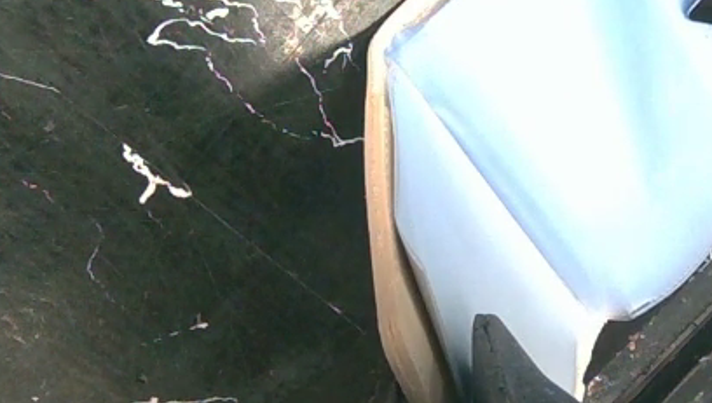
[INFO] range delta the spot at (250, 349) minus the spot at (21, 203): 25 millimeters.
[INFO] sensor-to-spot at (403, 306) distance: 140 millimeters.
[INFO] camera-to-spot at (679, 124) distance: 181 millimeters.
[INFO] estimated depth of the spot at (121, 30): 147 millimeters.
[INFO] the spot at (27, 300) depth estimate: 161 millimeters.
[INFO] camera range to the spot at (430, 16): 159 millimeters.
